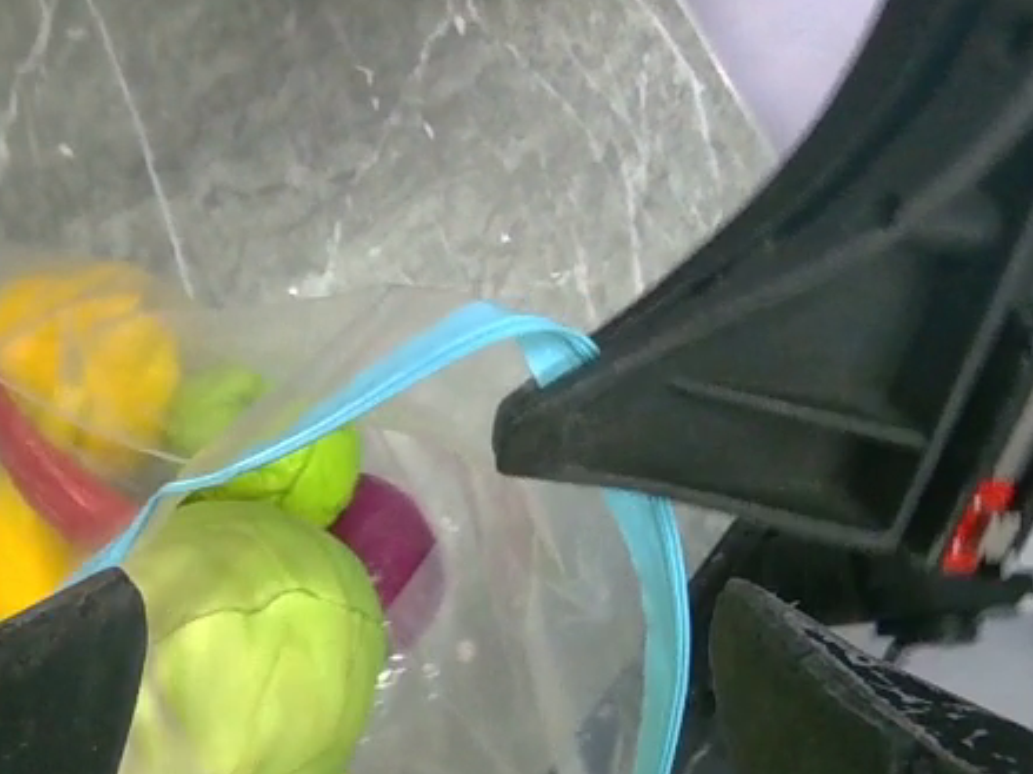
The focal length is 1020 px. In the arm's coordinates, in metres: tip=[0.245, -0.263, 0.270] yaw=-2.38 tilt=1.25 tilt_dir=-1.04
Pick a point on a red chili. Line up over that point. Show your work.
Red chili: pixel (76, 502)
Spot straight below the gripper: (15, 695)
Gap right in the image ≈ -0.008 m (measured parallel to the ground, though from here the point appears right of the landing spot)
Gap up in the image ≈ 0.050 m
Image right, in the arm's axes = (cos(yaw), sin(yaw)) = (cos(-2.38), sin(-2.38)) = (-0.724, -0.690)
Image up, in the arm's axes = (-sin(yaw), cos(yaw)) = (0.690, -0.724)
Move = gap right × image right + gap up × image up = -0.008 × (-0.724, -0.690) + 0.050 × (0.690, -0.724) = (0.040, -0.031) m
Goal = tip + move = (0.245, -0.263) + (0.040, -0.031) = (0.285, -0.294) m
Distance to move = √(0.040² + (-0.031)²) = 0.051 m
Lined up before moving (within 0.02 m)? 0.051 ≥ 0.02, so no
